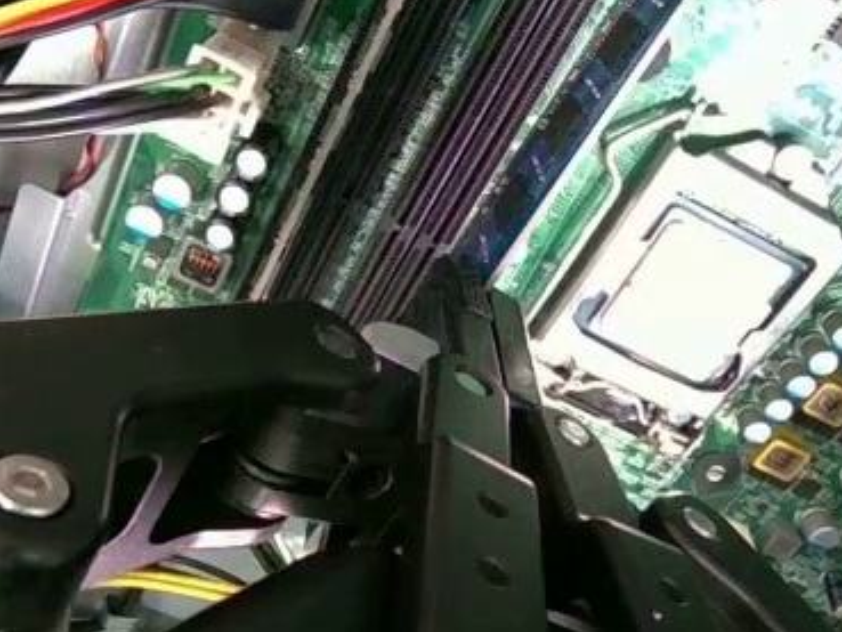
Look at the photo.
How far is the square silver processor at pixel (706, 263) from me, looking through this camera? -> 18.8 cm
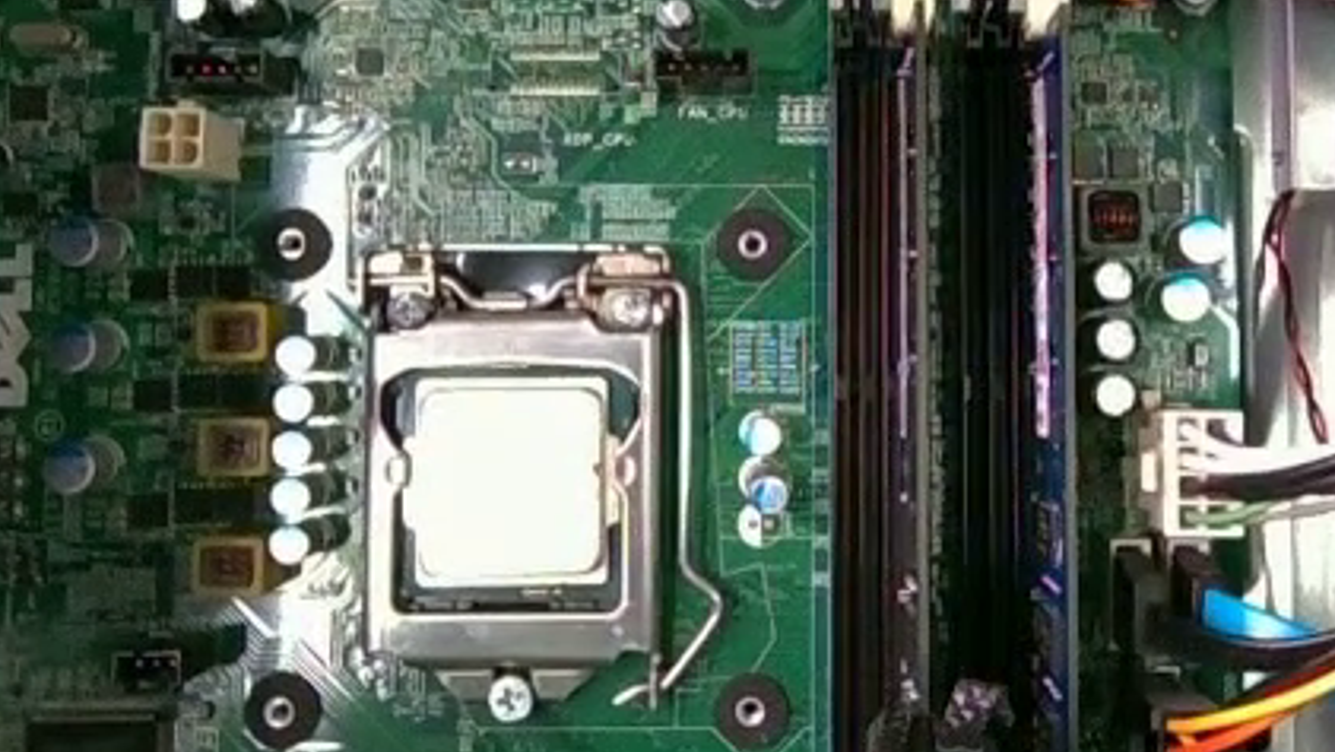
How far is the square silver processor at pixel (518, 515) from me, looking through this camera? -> 19.8 cm
